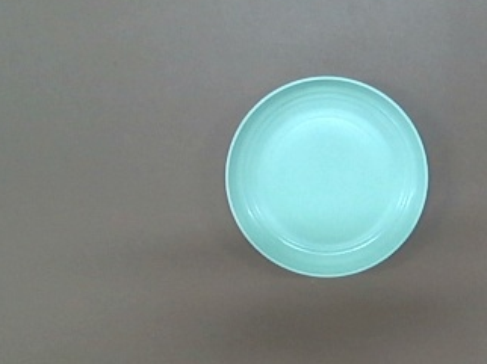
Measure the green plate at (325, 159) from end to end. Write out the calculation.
Real size ~ 19.6 cm
Endpoints: (226, 177), (427, 177)
Size in pixels = 427 - 226 = 201 px
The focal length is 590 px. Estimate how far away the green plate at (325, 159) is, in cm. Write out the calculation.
Depth = focal length * real size / size in pixels = 590 * 19.6 / 201 = 57.5 cm
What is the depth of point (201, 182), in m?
0.59
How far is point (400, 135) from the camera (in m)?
0.57
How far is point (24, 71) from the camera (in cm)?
56.9
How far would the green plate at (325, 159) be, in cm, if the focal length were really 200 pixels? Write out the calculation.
Depth = focal length * real size / size in pixels = 200 * 19.6 / 201 = 19.5 cm
